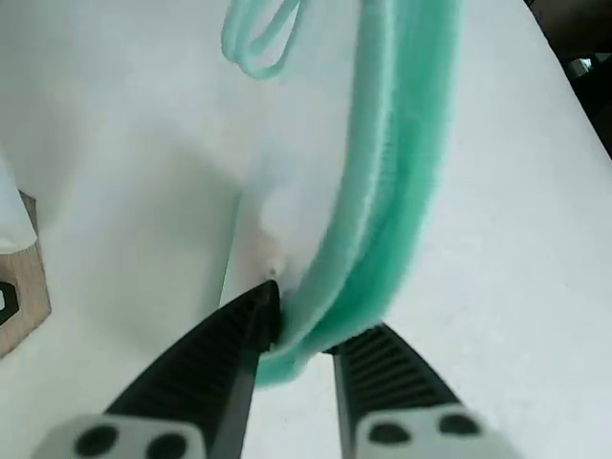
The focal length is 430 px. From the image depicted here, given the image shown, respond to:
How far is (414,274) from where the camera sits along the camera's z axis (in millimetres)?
318

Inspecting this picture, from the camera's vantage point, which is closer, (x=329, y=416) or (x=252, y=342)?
(x=252, y=342)

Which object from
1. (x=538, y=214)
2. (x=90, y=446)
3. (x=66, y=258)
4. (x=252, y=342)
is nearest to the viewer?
(x=90, y=446)

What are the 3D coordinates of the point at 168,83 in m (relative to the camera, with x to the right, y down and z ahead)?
(-0.090, -0.095, 0.298)

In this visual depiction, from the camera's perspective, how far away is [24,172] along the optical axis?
246 millimetres

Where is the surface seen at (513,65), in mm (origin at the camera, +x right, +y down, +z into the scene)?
(216, -159, 442)

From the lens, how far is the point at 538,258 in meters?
0.369

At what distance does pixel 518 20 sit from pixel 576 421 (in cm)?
39.6

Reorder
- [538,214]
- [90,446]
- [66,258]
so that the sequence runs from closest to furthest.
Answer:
1. [90,446]
2. [66,258]
3. [538,214]

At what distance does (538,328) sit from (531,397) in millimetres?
54

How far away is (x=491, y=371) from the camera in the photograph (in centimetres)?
31.6

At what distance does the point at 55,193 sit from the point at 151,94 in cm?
9.0

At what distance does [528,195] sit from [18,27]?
41.0cm

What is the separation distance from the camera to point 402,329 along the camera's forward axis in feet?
0.983

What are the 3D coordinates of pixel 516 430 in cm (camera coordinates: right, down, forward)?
(15.3, 14.8, 30.9)

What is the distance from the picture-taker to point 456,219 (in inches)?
13.81

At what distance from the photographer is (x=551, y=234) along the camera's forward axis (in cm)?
38.4

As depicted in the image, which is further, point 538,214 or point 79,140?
point 538,214

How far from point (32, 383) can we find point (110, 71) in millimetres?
192

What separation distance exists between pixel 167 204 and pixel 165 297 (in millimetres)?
57

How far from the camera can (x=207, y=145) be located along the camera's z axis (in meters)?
0.293

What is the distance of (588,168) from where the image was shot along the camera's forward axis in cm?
43.1

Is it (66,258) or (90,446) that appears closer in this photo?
(90,446)
